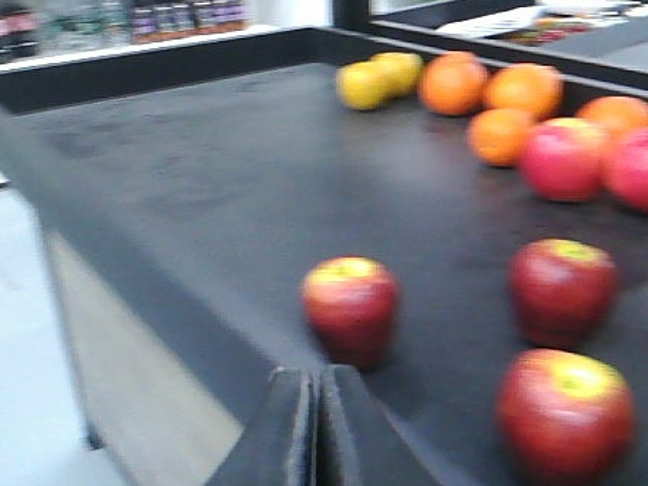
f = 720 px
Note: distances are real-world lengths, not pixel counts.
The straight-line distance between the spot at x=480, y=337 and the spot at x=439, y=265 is 13 centimeters.
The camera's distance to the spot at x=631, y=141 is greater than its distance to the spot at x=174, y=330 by 18 centimeters.
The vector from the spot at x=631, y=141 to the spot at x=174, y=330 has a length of 52 centimeters.
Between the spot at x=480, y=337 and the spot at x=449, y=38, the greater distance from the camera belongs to the spot at x=449, y=38.
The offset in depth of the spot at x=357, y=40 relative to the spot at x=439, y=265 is 70 centimeters.
